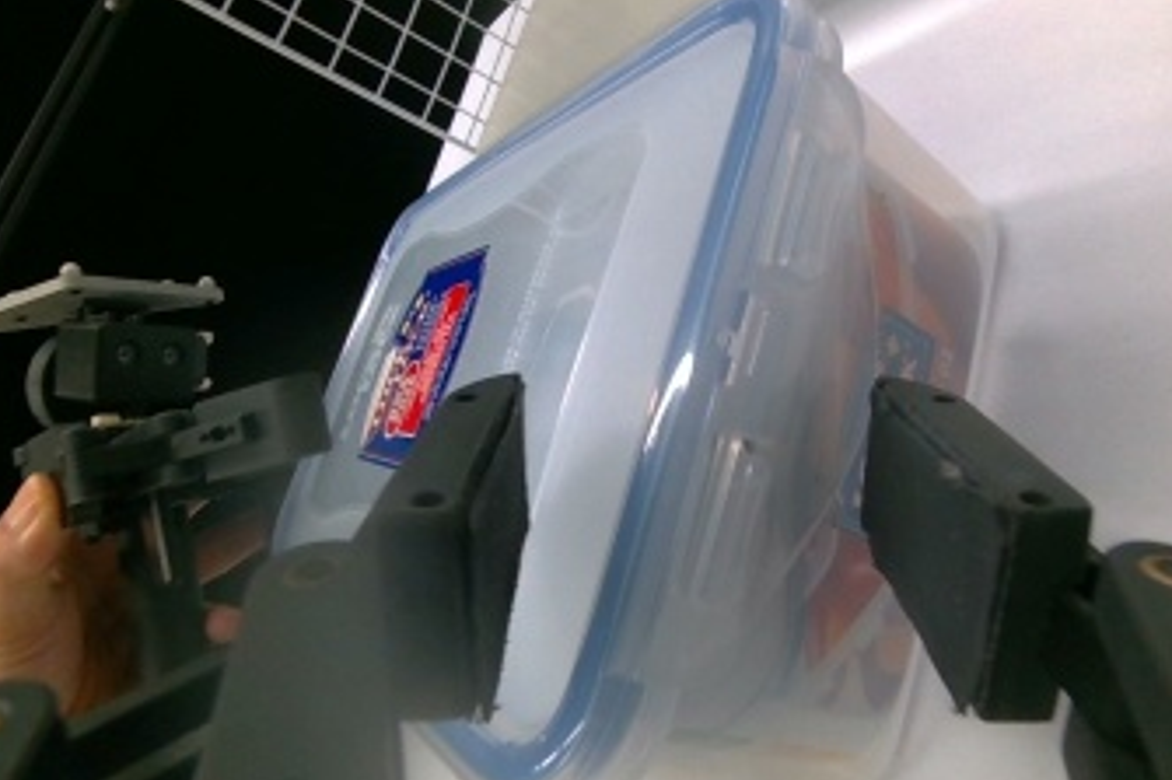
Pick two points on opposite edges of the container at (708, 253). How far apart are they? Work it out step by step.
Actual size ≈ 15.7 cm
Edge pixels: (469, 166), (903, 733)
Apparent size = √((903 - 469)² + (733 - 166)²) = 714 px
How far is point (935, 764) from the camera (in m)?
0.119
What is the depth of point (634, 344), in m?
0.106
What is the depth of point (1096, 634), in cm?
6.2
